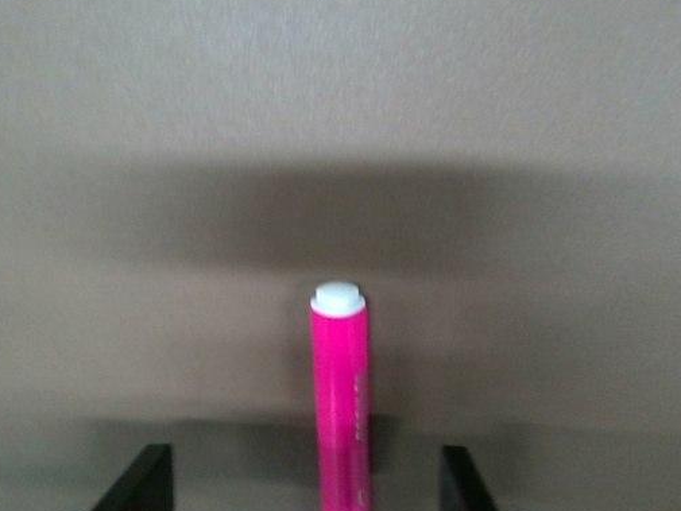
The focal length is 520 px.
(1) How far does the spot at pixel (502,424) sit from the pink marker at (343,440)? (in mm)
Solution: 51 millimeters or so.
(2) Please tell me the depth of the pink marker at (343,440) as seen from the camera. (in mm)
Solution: Its depth is about 153 millimeters.
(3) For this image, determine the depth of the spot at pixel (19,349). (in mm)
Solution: 155 millimeters.
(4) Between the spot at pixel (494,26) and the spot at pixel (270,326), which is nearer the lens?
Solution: The spot at pixel (494,26) is closer to the camera.
